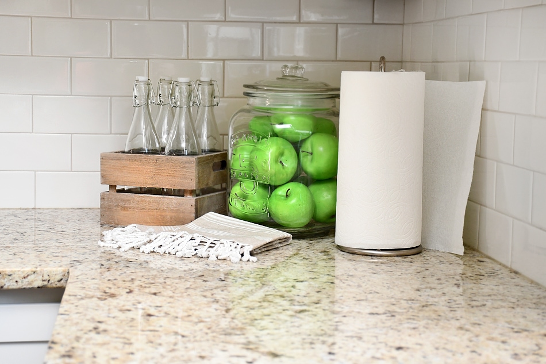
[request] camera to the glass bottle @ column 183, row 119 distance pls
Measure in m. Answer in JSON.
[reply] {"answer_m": 1.59}
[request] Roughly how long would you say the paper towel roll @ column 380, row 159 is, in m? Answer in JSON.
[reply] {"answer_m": 0.27}
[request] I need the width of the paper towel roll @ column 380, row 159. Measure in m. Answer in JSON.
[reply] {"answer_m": 0.13}
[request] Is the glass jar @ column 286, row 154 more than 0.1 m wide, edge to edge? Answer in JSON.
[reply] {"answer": true}
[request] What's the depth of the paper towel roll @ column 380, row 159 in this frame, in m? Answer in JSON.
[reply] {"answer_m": 1.37}
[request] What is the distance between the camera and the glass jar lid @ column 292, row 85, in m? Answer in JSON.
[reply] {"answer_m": 1.49}
